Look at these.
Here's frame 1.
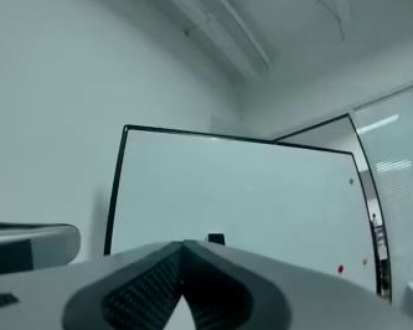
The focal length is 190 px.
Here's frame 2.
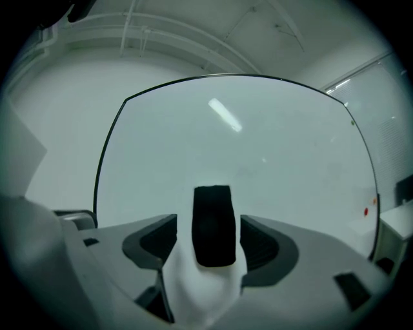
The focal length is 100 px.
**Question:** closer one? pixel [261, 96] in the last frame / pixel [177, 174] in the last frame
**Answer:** pixel [177, 174] in the last frame

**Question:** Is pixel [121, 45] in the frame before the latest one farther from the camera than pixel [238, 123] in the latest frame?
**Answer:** Yep

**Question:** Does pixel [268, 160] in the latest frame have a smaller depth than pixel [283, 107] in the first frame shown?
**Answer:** Yep

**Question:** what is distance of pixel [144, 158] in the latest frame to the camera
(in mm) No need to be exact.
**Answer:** 190

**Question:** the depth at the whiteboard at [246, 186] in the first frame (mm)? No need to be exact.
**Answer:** 680

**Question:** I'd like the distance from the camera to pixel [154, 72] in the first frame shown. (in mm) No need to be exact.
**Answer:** 1273

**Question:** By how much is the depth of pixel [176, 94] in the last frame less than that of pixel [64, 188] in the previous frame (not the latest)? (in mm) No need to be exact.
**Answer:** 392

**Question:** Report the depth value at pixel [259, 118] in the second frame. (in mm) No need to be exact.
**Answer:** 193

